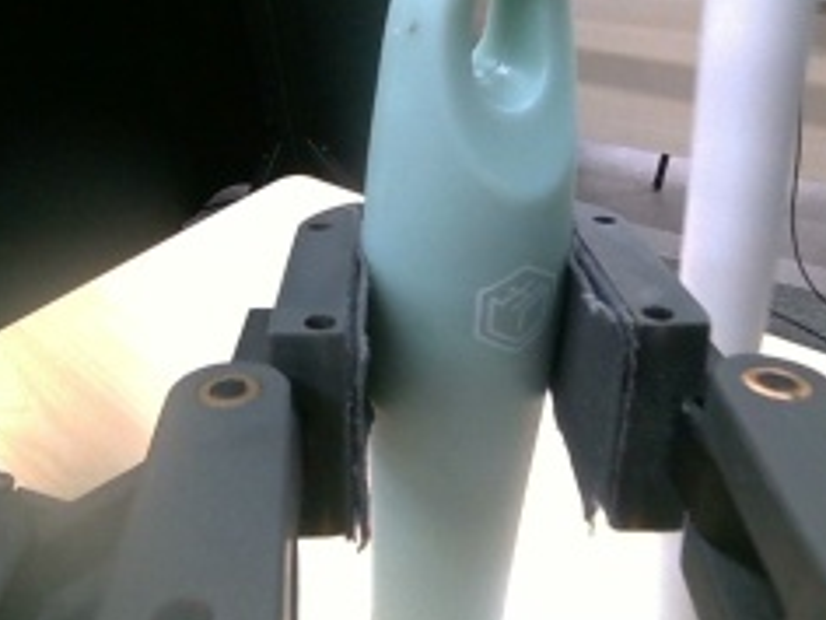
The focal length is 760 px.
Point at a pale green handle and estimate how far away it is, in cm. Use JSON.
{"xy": [467, 208], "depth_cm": 8.3}
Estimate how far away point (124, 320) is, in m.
0.616
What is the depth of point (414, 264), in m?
0.087
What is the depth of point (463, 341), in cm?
8.9
